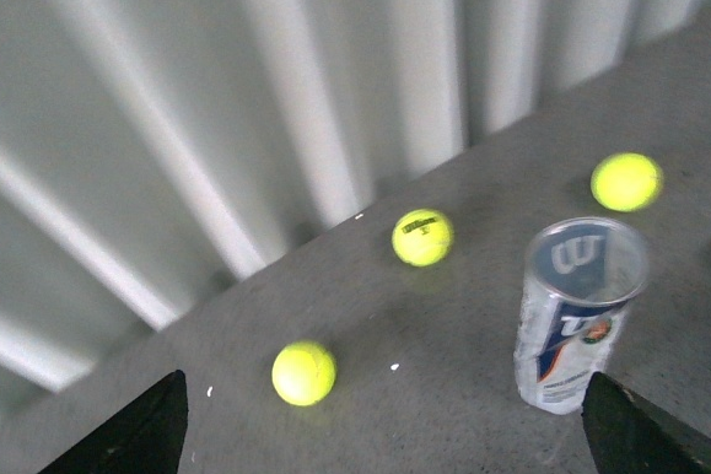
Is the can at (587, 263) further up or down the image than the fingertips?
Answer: up
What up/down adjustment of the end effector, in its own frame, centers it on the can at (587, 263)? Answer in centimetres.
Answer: down 8.8 centimeters
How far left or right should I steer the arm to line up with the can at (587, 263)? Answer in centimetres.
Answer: right 17.2 centimeters
